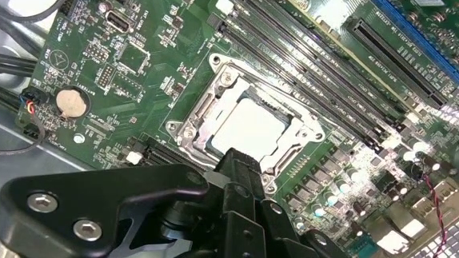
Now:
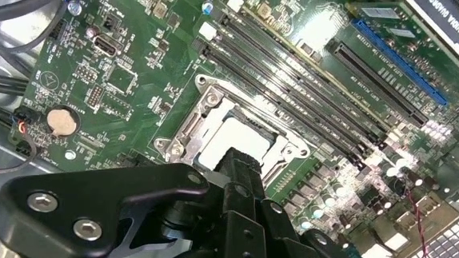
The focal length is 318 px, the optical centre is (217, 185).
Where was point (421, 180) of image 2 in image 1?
[438, 165]
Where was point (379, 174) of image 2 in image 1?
[394, 159]
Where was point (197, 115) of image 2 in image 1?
[211, 96]
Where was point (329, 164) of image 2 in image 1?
[345, 149]
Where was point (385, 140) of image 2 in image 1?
[403, 122]
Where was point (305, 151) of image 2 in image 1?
[320, 134]
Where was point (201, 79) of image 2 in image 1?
[216, 58]
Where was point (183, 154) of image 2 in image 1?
[196, 137]
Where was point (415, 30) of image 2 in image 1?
out of view
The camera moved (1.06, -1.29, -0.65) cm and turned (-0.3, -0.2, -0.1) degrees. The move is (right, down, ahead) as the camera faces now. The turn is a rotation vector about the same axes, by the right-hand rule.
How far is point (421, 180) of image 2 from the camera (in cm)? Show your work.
In image 1: (438, 165)
Lens distortion: small
Corrected for the turn = (438, 165) rotated by (0.3, 0.2, 0.1) degrees = (440, 164)
Parallax in x = 440 − 421 = 19 px
Pixels from centre = 440 − 217 = 223 px
Depth = (focal length × move right − pixels from centre × move ahead) ÷ parallax = (318 × 1.06 − 223 × (-0.65)) ÷ 19 = (337.08 − (-144.95)) ÷ 19 = 482.03 ÷ 19 = 25.4 cm
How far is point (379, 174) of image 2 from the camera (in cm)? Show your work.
In image 1: (394, 159)
Lens distortion: small
Corrected for the turn = (394, 159) rotated by (0.3, 0.2, 0.1) degrees = (396, 158)
Parallax in x = 396 − 379 = 17 px
Pixels from centre = 396 − 217 = 179 px
Depth = (focal length × move right − pixels from centre × move ahead) ÷ parallax = (318 × 1.06 − 179 × (-0.65)) ÷ 17 = (337.08 − (-116.35)) ÷ 17 = 453.43 ÷ 17 = 26.7 cm
